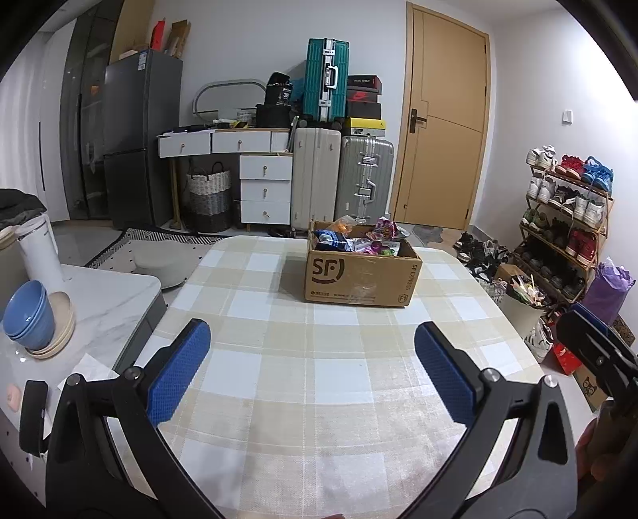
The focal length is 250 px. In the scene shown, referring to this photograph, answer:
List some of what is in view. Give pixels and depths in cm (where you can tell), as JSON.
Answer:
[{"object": "shoe rack", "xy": [566, 223]}, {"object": "white kettle", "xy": [40, 255]}, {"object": "brown cardboard box", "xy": [361, 279], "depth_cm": 43.1}, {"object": "low marble side table", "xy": [99, 295]}, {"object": "fridge", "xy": [139, 139], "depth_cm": 146.4}, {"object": "checked table", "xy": [319, 379], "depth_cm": 31.6}]

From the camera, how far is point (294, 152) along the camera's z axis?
5.288ft

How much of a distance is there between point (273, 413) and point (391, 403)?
16.0 cm

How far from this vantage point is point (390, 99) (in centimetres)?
196.8

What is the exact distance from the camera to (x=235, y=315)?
1.373 feet

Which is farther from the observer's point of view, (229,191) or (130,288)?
(229,191)

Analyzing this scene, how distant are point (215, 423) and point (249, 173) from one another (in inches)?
66.01

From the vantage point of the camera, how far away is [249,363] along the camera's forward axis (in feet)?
1.082

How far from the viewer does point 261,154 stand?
162.6 centimetres

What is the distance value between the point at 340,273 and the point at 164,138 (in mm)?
1822

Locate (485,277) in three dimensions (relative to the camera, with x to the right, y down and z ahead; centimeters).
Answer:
(131.0, 19.6, 154.0)

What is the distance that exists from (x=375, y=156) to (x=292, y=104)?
0.734 metres

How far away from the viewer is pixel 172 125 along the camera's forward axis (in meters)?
1.789

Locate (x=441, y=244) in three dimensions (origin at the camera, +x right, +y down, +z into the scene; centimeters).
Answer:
(122.1, -6.5, 215.3)

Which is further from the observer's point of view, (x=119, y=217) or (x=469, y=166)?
(x=469, y=166)

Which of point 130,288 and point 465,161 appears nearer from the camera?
point 130,288

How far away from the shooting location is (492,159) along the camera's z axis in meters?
2.193

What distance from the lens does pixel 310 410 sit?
0.269 m
